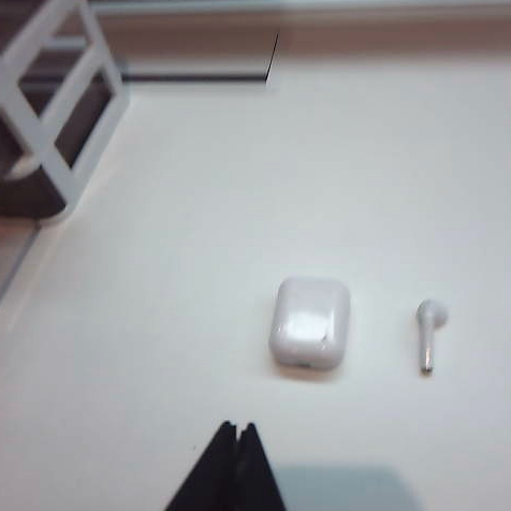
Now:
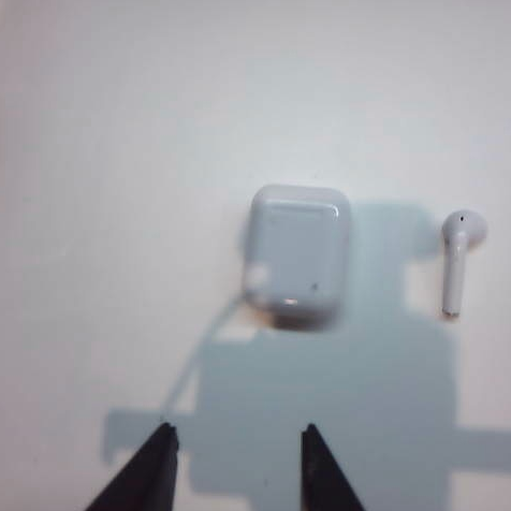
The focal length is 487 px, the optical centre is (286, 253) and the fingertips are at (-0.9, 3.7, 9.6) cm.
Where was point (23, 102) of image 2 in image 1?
[116, 229]
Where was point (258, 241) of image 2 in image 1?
[282, 309]
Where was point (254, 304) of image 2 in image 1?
[279, 354]
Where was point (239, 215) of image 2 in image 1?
[268, 301]
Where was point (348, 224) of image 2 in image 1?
[348, 304]
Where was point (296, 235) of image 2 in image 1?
[311, 304]
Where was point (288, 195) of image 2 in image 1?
[305, 278]
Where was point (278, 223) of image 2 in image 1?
[298, 296]
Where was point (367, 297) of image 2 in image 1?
[363, 361]
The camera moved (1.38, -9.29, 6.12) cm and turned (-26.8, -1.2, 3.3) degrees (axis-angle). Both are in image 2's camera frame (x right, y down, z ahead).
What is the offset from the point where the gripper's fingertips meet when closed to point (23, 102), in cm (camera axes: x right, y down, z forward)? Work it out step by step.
Same point in image 1: (116, 229)
Lens distortion: small
With the camera's turn undone = (116, 229) rotated by (26.8, 1.2, -3.3) degrees = (96, -11)
Disparity in y = -11 - 102 = -113 px
Pixels from centre = -11 - 253 = -264 px
Depth = (focal length * move down - pixels from centre * move ahead) / disparity = (487 * (-9.29) - (-264) * 6.12) / (-113) = (-4524.23 - (-1615.68)) / (-113) = -2908.55 / (-113) = 25.7 cm
Right of the camera = (x - centre x) * depth / focal length = (23 - 286) * 25.7 / 487 = -13.9 cm
Down from the camera = (y - centre y) * depth / focal length = (102 - 253) * 25.7 / 487 = -8.0 cm
Offset = (right, down, depth) - fingertips = (-13.9, -8.0, 25.7) - (-0.9, 3.7, 9.6) = (-13.0, -11.7, 16.1) cm
Between the fingers? no
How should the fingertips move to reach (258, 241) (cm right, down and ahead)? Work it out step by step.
Same point in image 1: (282, 309)
Lens distortion: small
With the camera's turn undone = (282, 309) rotated by (26.8, 1.2, -3.3) degrees = (289, 73)
Disparity in y = 73 - 241 = -168 px
Pixels from centre = 73 - 253 = -180 px
Depth = (focal length * move down - pixels from centre * move ahead) / disparity = (487 * (-9.29) - (-180) * 6.12) / (-168) = (-4524.23 - (-1101.6)) / (-168) = -3422.63 / (-168) = 20.4 cm
Right of the camera = (x - centre x) * depth / focal length = (258 - 286) * 20.4 / 487 = -1.2 cm
Down from the camera = (y - centre y) * depth / focal length = (241 - 253) * 20.4 / 487 = -0.5 cm
Offset = (right, down, depth) - fingertips = (-1.2, -0.5, 20.4) - (-0.9, 3.7, 9.6) = (-0.3, -4.2, 10.8) cm
Between the fingers? no
